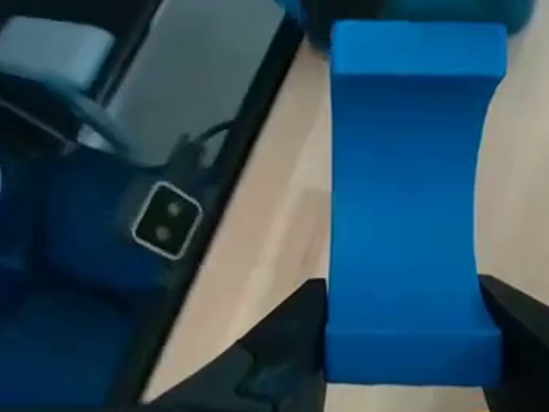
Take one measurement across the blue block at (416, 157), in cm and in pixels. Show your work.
Physical size ≈ 6.4 cm
Edge pixels: (413, 384), (419, 22)
Size in pixels = sqrt((419 - 413)^2 + (384 - 22)^2) = 362 px
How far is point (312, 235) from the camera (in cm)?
32.4
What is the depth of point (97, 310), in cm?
74.1
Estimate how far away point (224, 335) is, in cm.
32.2
